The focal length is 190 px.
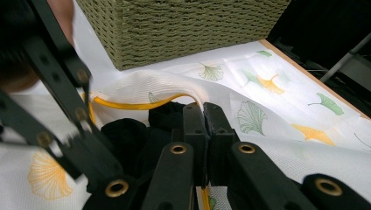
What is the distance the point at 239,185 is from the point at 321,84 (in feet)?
1.392

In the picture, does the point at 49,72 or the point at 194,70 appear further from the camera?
the point at 194,70

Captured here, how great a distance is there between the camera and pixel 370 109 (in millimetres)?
1507

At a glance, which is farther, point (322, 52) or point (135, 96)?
point (322, 52)

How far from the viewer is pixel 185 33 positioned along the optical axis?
1.002 ft

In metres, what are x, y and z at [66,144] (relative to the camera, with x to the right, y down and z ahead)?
(-0.061, 0.020, 0.098)

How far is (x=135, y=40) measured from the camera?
26.7cm

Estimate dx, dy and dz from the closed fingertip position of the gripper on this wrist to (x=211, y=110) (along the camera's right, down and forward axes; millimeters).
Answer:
(5, -5, -9)

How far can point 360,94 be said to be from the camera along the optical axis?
1.521 meters

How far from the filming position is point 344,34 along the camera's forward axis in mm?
1456

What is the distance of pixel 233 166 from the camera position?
69 millimetres

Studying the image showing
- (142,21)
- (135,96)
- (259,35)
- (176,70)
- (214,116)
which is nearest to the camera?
(214,116)

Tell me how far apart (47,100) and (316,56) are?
2035mm

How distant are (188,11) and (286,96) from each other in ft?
0.735

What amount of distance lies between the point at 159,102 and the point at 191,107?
2.69 inches

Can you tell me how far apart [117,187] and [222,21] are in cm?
33.8

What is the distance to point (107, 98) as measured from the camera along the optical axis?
193 mm

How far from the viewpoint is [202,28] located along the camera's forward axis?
320 mm

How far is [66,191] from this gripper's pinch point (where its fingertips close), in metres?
0.150

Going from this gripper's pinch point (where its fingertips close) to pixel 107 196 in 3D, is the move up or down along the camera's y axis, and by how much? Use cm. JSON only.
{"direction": "down", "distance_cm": 1.7}

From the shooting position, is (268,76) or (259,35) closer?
(268,76)

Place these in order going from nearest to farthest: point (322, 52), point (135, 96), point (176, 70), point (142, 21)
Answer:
point (135, 96) < point (142, 21) < point (176, 70) < point (322, 52)

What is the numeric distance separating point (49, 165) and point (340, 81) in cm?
202.4

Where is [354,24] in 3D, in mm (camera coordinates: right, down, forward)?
(1243, -596, 1381)

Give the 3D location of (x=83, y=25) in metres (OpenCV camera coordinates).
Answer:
(-0.180, -0.142, 0.335)

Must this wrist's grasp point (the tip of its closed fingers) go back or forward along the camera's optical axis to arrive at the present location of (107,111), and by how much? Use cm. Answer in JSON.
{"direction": "forward", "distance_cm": 9.6}

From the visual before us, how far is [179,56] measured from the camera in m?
0.339
